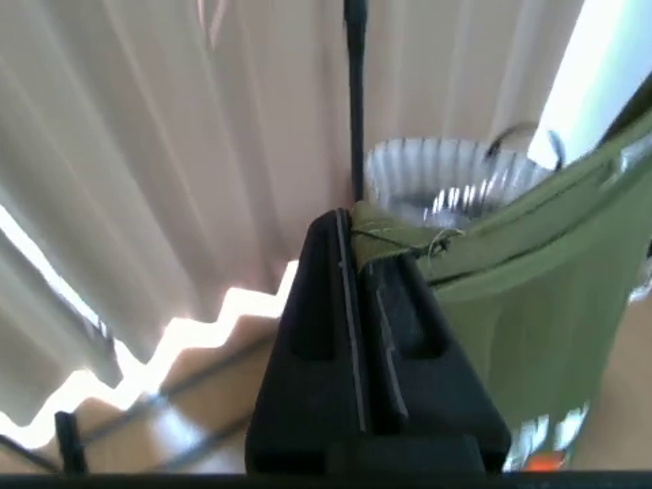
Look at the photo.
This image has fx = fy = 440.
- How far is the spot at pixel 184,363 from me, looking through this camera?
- Its depth is about 113.8 centimetres.
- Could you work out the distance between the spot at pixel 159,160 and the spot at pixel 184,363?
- ~57.1 centimetres
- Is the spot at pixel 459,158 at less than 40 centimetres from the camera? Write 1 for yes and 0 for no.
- 0
